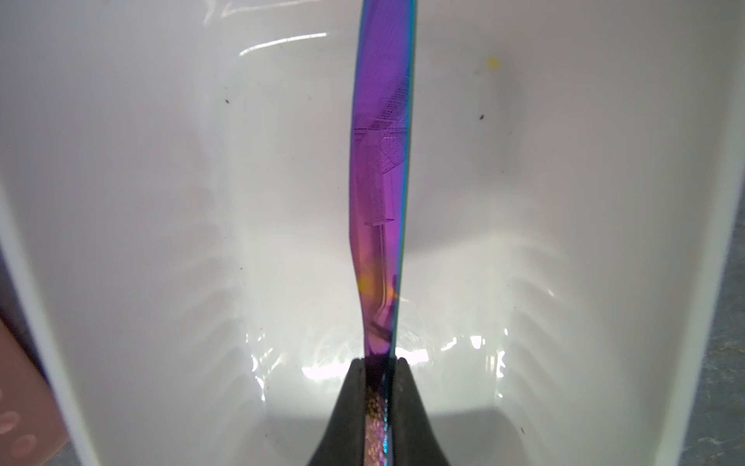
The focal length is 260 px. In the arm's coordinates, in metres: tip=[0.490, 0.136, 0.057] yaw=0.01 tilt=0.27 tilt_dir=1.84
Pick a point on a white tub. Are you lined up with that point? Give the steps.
White tub: at (120, 202)
Going straight down, the gripper lands at: (373, 374)
Gap right in the picture ~ -0.079 m
Gap up in the picture ~ 0.059 m
Picture right, in the arm's axes = (cos(yaw), sin(yaw)) = (cos(0.01), sin(0.01)) = (1.000, 0.010)
Picture up, in the arm's axes = (-sin(yaw), cos(yaw)) = (-0.010, 1.000)
Move = gap right * picture right + gap up * picture up = -0.079 * (1.000, 0.010) + 0.059 * (-0.010, 1.000) = (-0.080, 0.058) m
New position = tip + move = (0.490, 0.136) + (-0.080, 0.058) = (0.410, 0.194) m
Distance to move = sqrt((-0.080)**2 + 0.058**2) = 0.099 m
Lined up (within 0.02 m)? 0.099 >= 0.02, so no
